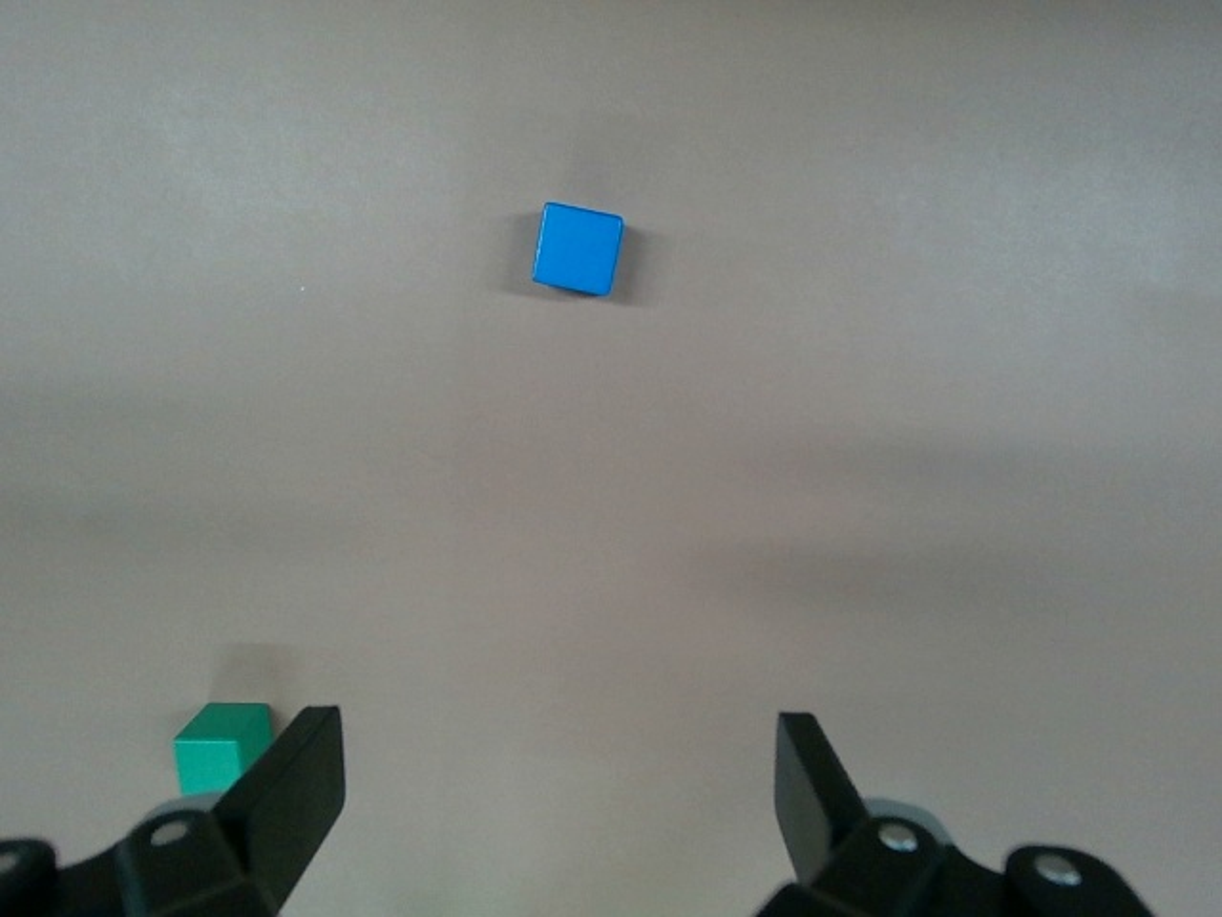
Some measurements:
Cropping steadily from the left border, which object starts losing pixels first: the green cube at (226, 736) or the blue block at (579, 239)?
The green cube
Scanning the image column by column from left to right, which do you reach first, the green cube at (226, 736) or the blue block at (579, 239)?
The green cube
